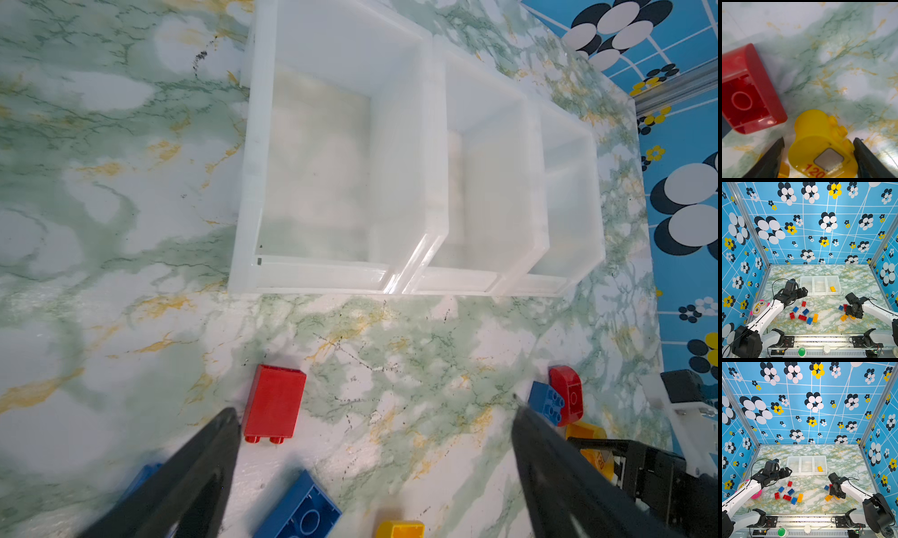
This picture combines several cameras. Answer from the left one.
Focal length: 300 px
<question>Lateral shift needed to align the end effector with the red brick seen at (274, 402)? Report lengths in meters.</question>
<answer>left: 0.064 meters</answer>
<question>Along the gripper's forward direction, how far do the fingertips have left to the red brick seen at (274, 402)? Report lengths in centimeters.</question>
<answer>around 7.5 centimeters</answer>
